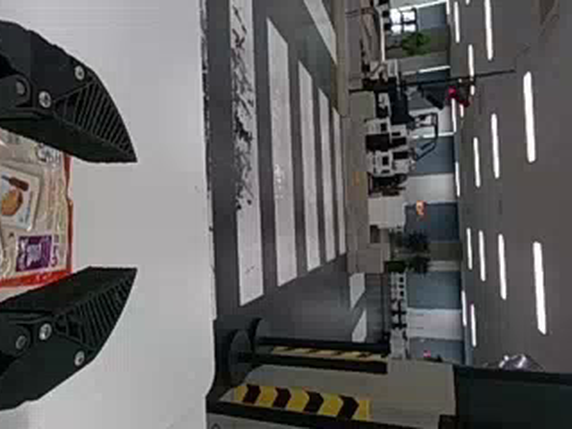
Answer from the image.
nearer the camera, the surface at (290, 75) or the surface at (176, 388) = surface at (176, 388)
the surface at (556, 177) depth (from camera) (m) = 4.9
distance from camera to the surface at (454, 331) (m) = 13.7
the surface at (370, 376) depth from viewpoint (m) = 2.5
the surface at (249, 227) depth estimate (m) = 2.7
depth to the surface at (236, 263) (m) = 2.5
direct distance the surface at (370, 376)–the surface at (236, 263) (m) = 1.1
